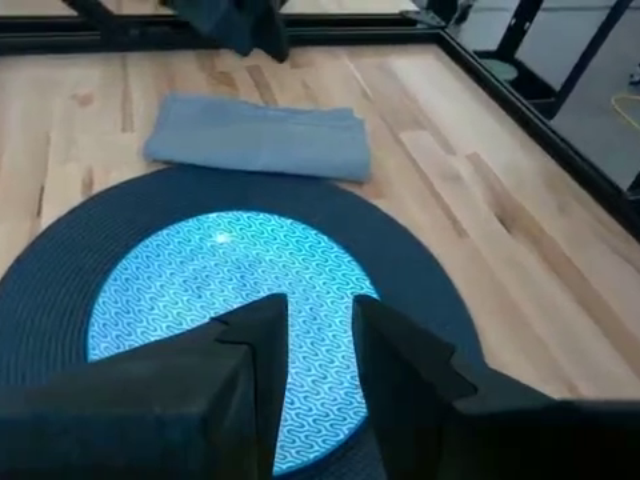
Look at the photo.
<question>I'd like the distance from the camera to pixel (122,111). Report lengths in inches.</question>
<answer>19.3 inches</answer>
<question>pixel (387,298) vs pixel (42,360), which is further away</question>
<answer>pixel (387,298)</answer>
<question>Is it pixel (300,316) or pixel (119,52) that's farther from the camera?</question>
<answer>pixel (119,52)</answer>
<question>How far does pixel (196,102) lie from the point of view of this shot, in inches?</question>
<answer>20.3 inches</answer>
